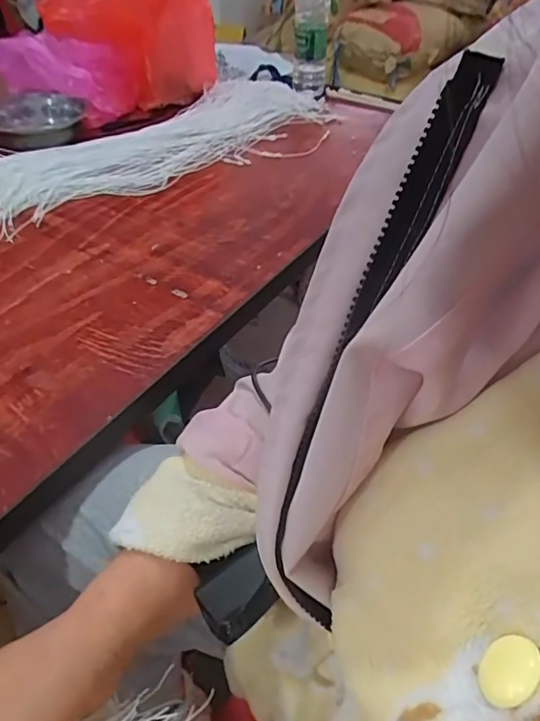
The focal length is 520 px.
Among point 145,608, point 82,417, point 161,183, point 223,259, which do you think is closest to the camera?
point 145,608

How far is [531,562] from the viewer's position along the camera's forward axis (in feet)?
0.556

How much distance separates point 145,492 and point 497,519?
0.225 meters

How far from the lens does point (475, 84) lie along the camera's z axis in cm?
18.4

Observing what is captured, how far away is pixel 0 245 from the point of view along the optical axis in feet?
1.910

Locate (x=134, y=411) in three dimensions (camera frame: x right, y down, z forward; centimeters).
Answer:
(-10.9, 4.1, 42.2)

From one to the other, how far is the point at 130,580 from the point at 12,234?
0.452 meters

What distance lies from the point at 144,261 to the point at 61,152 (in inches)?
11.58

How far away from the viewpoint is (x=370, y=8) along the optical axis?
241.3 centimetres

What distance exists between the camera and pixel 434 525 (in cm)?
19.5

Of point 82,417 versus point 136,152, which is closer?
point 82,417

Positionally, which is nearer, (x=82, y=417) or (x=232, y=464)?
(x=232, y=464)

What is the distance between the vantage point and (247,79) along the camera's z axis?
3.371 ft

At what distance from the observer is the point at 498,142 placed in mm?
166

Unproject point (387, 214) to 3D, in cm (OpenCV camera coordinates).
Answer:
(4.3, -5.4, 19.2)

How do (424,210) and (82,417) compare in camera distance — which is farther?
(82,417)

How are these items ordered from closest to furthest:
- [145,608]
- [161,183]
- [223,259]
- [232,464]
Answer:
[145,608] < [232,464] < [223,259] < [161,183]

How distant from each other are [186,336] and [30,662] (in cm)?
27.9

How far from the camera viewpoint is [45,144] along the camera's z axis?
0.736m

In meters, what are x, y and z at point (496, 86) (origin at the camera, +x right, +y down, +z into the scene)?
(0.079, -0.095, 0.182)

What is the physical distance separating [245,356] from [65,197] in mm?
311

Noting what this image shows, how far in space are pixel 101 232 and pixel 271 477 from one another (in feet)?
1.560

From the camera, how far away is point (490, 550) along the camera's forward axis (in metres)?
0.180
